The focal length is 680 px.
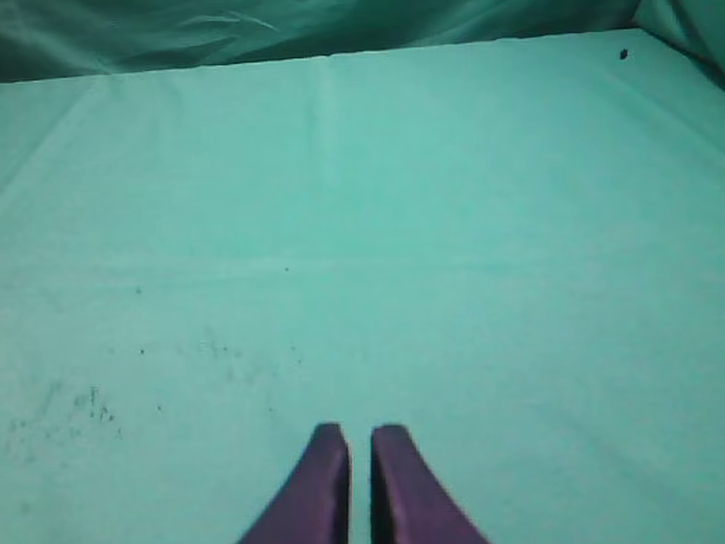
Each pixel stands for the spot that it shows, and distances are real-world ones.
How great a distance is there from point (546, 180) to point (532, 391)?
0.18 meters

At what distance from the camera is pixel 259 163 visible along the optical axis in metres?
0.50

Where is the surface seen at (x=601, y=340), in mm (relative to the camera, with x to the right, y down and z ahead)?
(112, 32, 320)

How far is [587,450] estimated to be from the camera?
27.4 cm

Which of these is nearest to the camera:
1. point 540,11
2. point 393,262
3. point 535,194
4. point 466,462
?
point 466,462

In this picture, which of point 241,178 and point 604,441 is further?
point 241,178

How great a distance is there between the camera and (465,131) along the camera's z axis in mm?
504

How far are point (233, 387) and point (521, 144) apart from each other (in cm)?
27.5

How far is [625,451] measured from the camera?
27.2 cm

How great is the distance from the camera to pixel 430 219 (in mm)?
417

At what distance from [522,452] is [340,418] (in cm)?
7.8

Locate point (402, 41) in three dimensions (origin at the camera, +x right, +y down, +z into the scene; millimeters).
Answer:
(39, -226, 670)

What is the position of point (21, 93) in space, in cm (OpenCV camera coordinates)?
(-33.0, -17.3, 66.5)

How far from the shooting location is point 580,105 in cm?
51.6

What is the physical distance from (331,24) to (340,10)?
16 mm

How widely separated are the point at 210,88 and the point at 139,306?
0.31 m

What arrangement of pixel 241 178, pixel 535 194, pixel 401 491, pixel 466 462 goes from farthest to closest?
pixel 241 178, pixel 535 194, pixel 466 462, pixel 401 491

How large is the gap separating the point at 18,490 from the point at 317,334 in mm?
146

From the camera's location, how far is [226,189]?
1.550ft

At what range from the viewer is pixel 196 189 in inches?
18.77

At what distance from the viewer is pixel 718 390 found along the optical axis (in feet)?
0.95

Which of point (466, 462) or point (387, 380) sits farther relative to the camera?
point (387, 380)

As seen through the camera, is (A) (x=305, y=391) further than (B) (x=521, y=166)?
No
